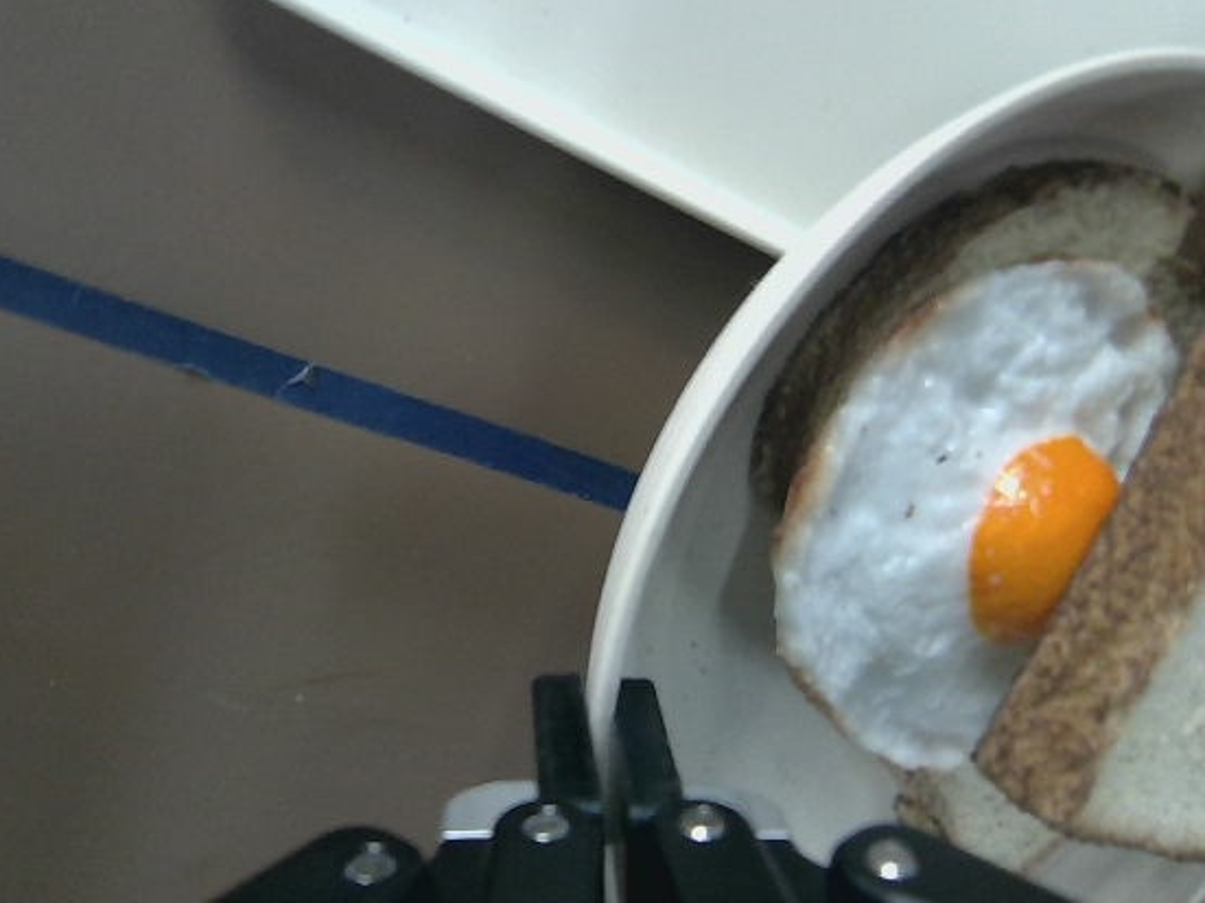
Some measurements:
Which one's further back, the plate at 735,29 or the bread at 1096,737? Answer: the plate
Determine whether the fried egg is narrower than 2.6 cm. Answer: no
Sanity check: how long is the fried egg really (centimetres)? Answer: roughly 8 cm
